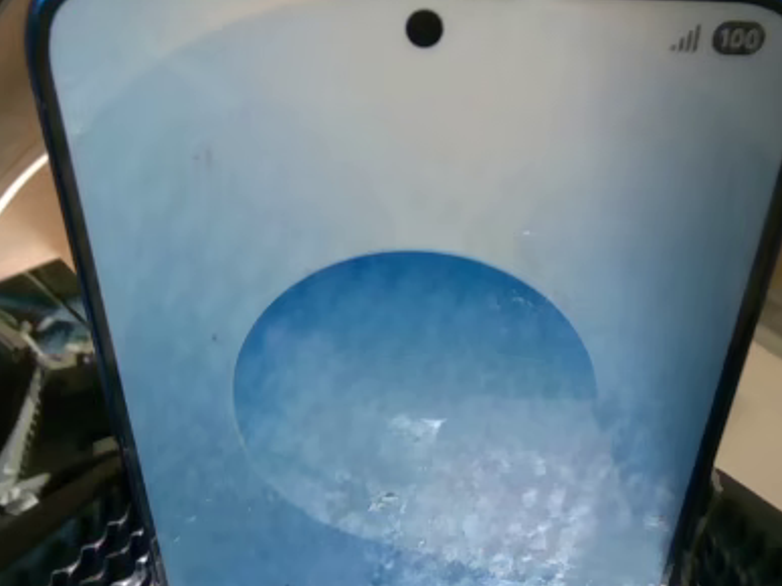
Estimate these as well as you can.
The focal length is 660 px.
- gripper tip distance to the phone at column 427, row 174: 2.0 in
